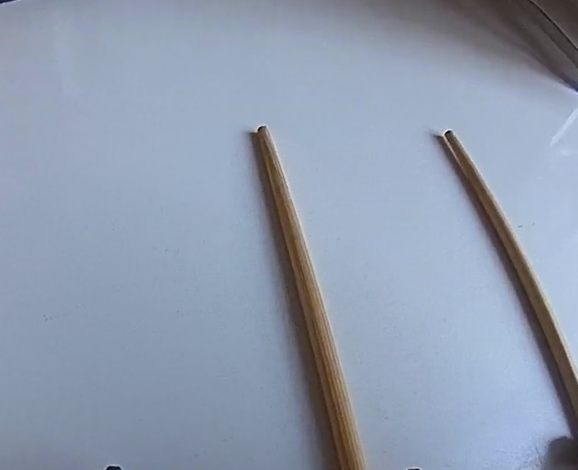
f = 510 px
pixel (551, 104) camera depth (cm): 27.3
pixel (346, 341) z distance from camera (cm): 15.5
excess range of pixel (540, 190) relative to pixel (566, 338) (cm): 4.6
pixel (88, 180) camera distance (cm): 17.4
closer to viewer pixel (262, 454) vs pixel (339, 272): pixel (262, 454)
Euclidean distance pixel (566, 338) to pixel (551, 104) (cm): 16.4
